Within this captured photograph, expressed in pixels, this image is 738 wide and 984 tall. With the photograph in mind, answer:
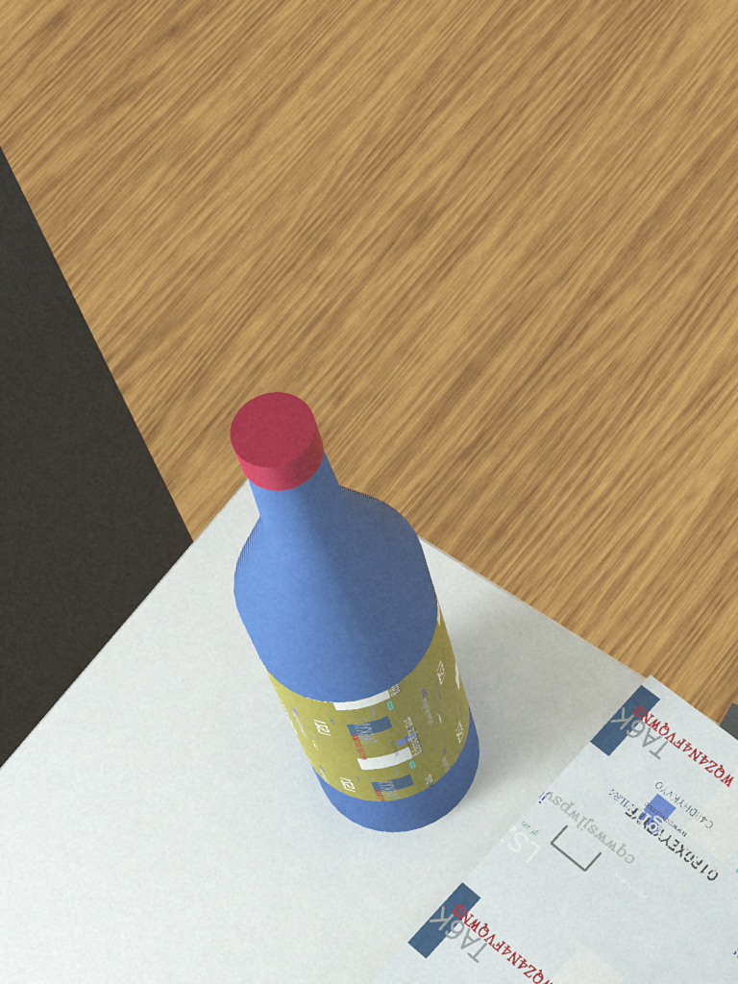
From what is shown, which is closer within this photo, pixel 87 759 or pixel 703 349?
pixel 87 759

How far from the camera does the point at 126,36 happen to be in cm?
239.0

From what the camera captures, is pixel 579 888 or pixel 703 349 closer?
pixel 579 888

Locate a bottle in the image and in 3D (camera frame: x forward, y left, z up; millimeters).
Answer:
(349, 629), at (853, 7, -52)

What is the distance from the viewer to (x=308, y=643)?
857mm

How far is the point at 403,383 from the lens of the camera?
2.131 metres

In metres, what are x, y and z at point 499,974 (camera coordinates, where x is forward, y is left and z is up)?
(0.971, -0.056, -0.207)

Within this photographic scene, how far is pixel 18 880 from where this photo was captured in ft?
3.417

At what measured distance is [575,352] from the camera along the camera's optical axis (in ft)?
6.951

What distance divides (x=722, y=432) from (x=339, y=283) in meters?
0.406

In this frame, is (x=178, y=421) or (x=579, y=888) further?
(x=178, y=421)

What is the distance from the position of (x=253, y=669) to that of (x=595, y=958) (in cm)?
21.9

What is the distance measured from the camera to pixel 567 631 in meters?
1.058

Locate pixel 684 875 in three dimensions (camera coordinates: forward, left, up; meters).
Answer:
(0.979, -0.137, -0.166)

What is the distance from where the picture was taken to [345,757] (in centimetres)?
94.8

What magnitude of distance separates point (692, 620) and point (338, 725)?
1095 mm

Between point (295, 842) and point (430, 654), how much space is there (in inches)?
6.57

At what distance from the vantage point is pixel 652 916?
972mm
